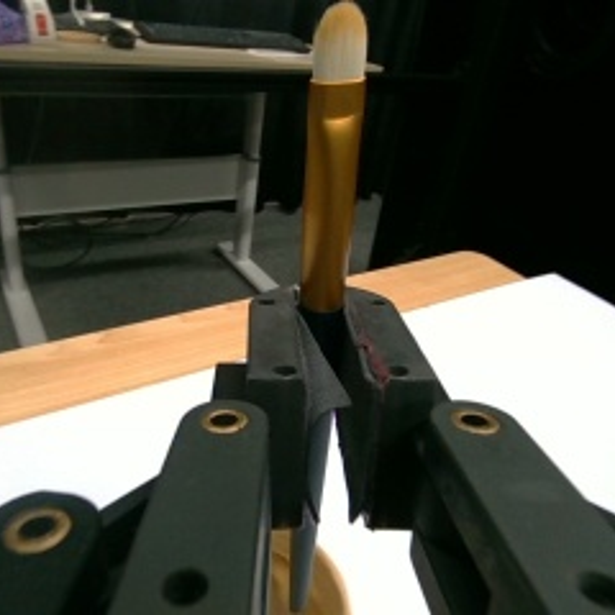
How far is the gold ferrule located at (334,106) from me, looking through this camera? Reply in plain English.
In camera coordinates, the gold ferrule located at (334,106) has a depth of 8.8 centimeters.
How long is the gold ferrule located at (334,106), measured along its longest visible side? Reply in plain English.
The object referred to as the gold ferrule located at (334,106) is roughly 4.1 centimeters long.
